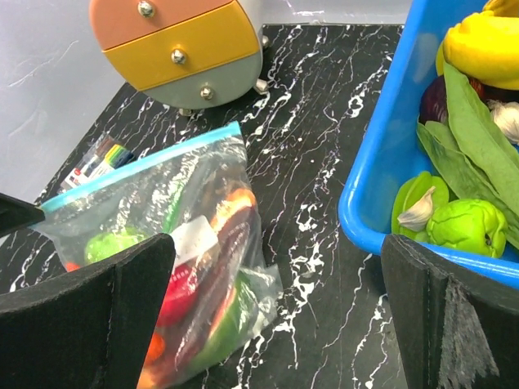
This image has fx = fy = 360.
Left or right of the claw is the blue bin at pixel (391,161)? right
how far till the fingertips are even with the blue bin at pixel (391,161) approx. 0.183 metres
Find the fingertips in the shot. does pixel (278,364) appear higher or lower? lower
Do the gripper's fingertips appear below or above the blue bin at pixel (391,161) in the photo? below
